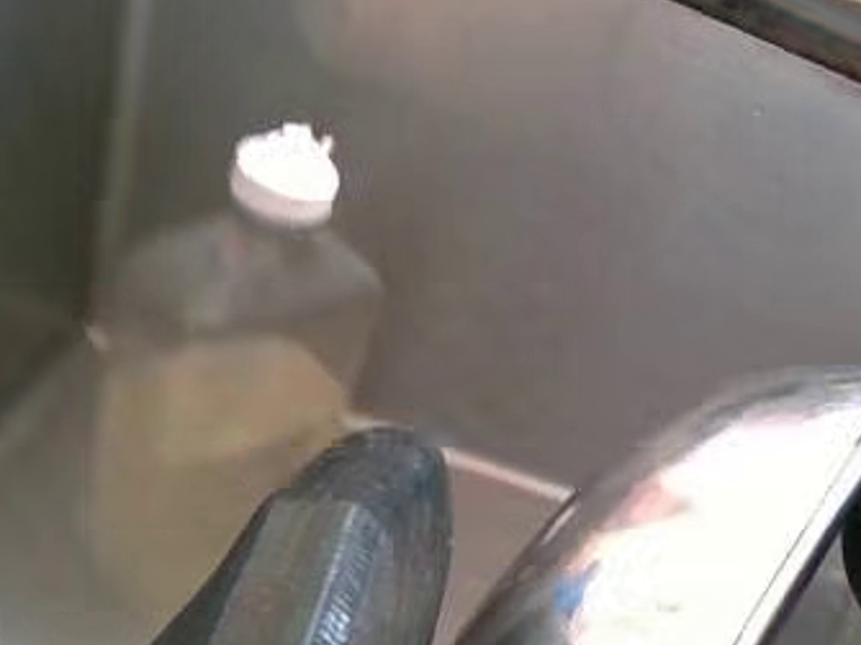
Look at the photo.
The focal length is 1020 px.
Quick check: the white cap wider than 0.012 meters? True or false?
True

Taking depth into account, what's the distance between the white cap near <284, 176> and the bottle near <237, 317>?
0.044 meters

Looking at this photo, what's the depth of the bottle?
0.298 meters

